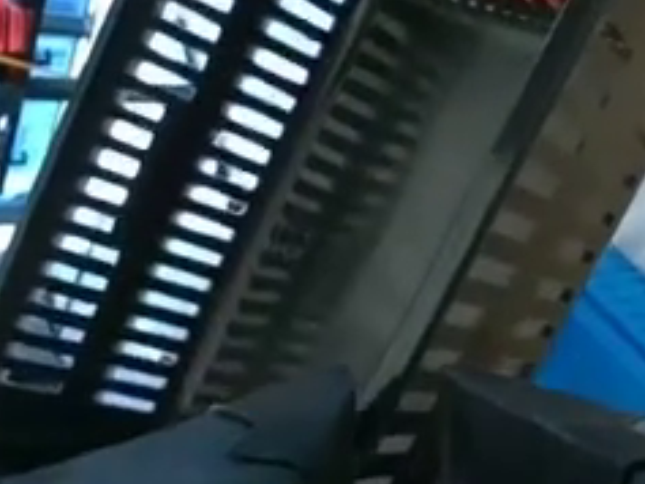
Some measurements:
| the spot at pixel column 238, row 14 depth estimate | 23.4 centimetres |
| the spot at pixel column 344, row 115 to the spot at pixel column 374, row 262 dist | 4.4 centimetres |
| the spot at pixel column 513, row 53 observed depth | 23.5 centimetres |
| Euclidean the spot at pixel column 238, row 14–the spot at pixel column 513, row 53 | 7.4 centimetres |
| depth reading for the spot at pixel column 344, row 115 | 25.7 centimetres |
| range to the spot at pixel column 88, row 409 | 25.3 centimetres |
| measured distance the spot at pixel column 88, row 409 to the spot at pixel column 178, row 197 | 6.7 centimetres |
